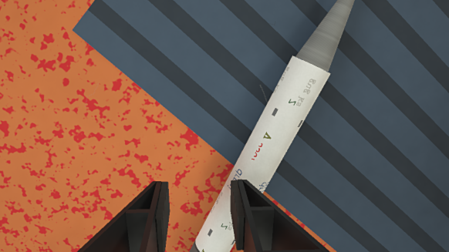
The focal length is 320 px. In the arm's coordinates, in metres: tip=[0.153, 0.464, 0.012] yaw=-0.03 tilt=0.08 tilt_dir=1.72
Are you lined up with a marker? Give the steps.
Marker: at (280, 119)
Where the gripper would land: (200, 166)
Offset right in the picture ≈ 0.029 m
Offset up in the picture ≈ 0.025 m
Picture right, in the arm's axes = (cos(yaw), sin(yaw)) = (cos(-0.03), sin(-0.03)) = (1.000, -0.030)
Picture up, in the arm's axes = (-sin(yaw), cos(yaw)) = (0.030, 1.000)
Move = offset right × picture right + offset up × picture up = 0.029 × (1.000, -0.030) + 0.025 × (0.030, 1.000) = (0.030, 0.024) m
Goal = tip + move = (0.153, 0.464) + (0.030, 0.024) = (0.183, 0.488) m
Length of the move = √(0.030² + 0.024²) = 0.038 m
Lined up (within 0.02 m)? 0.038 ≥ 0.02, so no
